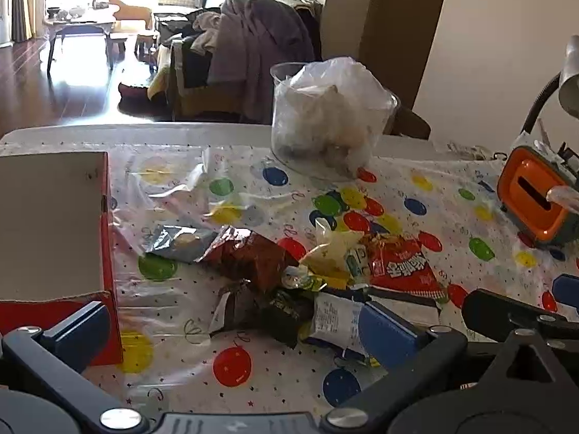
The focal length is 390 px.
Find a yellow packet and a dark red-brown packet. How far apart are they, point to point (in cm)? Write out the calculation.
Yellow packet: at (332, 257), depth ≈ 44.1 cm
Dark red-brown packet: at (250, 257), depth ≈ 40.6 cm
Offset across the image ≈ 9.8 cm
Depth offset = 44.1 − 40.6 = 3.5 cm
Straight-line distance = √(offset across the image² + depth offset²) = √(9.8² + 3.5²) = 10.4 cm
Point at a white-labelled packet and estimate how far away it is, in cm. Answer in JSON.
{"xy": [335, 317], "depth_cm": 37.5}
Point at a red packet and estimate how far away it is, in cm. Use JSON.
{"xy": [405, 266], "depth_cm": 44.9}
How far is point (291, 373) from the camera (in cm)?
34.5
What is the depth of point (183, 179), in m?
0.590
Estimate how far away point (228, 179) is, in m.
0.606
